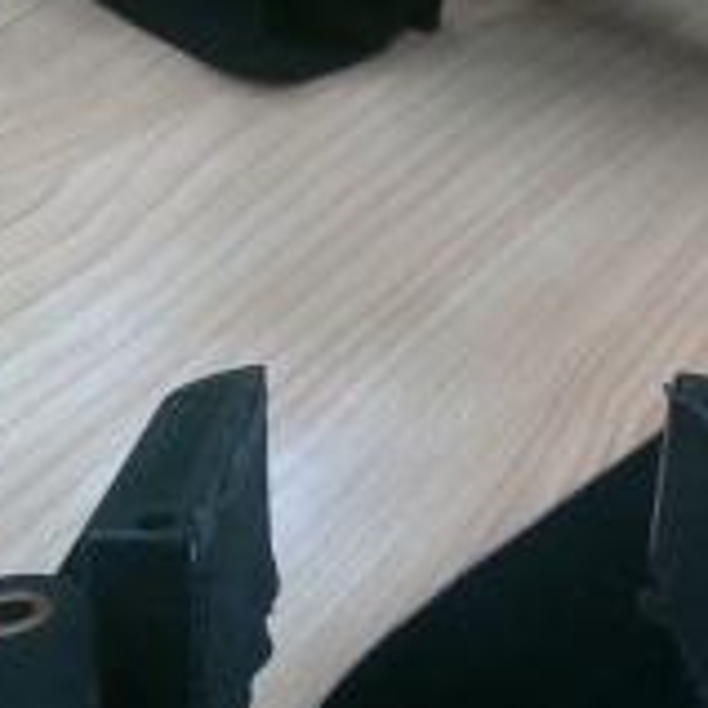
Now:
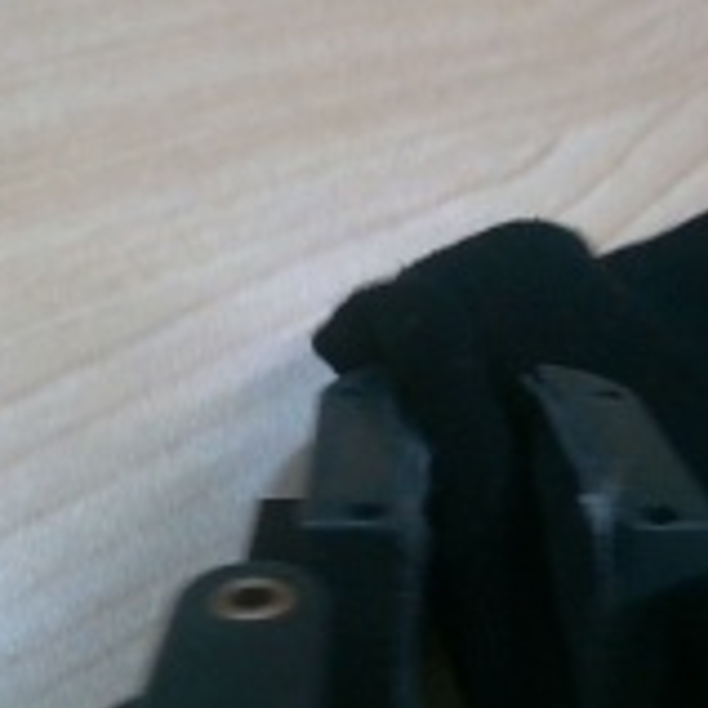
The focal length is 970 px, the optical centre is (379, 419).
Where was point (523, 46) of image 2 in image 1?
[34, 106]
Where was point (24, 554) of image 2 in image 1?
out of view
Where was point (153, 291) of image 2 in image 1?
out of view
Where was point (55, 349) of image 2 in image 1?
out of view
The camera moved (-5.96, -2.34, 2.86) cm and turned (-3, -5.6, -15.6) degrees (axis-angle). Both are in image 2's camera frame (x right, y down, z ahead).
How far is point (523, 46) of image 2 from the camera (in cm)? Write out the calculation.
Same point in image 1: (34, 106)
Lens distortion: small
Corrected for the turn = (34, 106) rotated by (3, 5.6, 15.6) degrees = (233, -11)
Shift in x = 233 − 523 = -290 px
Pixels from centre = 233 − 379 = -146 px
Depth = (focal length × move right − pixels from centre × move ahead) / shift = (970 × (-5.96) − (-146) × 2.86) / (-290) = (-5781.2 − (-417.56)) / (-290) = -5363.64 / (-290) = 18.5 cm
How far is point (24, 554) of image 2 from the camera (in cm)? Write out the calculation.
Same point in image 1: out of view, so can't triangulate
Estimated depth ≈ 11.4 cm
